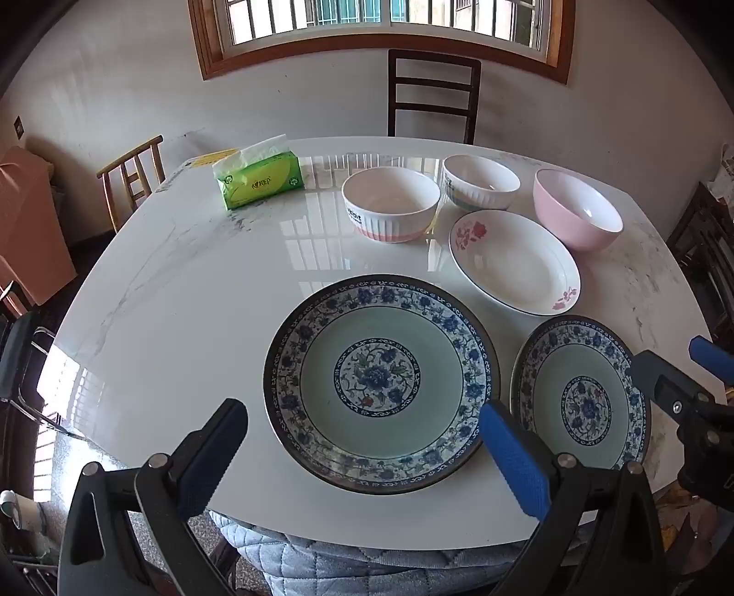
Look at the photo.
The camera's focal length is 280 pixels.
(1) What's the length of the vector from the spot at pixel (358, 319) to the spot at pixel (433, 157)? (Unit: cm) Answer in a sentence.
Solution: The 3D distance between the spot at pixel (358, 319) and the spot at pixel (433, 157) comes to 41.4 centimetres.
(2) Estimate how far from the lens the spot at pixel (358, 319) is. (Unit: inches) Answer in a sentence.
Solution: From the viewpoint of this photo, the spot at pixel (358, 319) is 10.6 inches away.
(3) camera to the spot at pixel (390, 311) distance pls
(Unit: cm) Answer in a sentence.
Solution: Measured from the camera, the spot at pixel (390, 311) is 27.2 centimetres away.
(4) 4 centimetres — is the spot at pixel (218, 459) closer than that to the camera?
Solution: no
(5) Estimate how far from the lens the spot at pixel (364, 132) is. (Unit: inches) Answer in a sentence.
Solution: Looking through the camera, the spot at pixel (364, 132) is about 39.9 inches away.
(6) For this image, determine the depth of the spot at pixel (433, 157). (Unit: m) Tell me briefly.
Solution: The spot at pixel (433, 157) sits 0.486 metres from the camera.
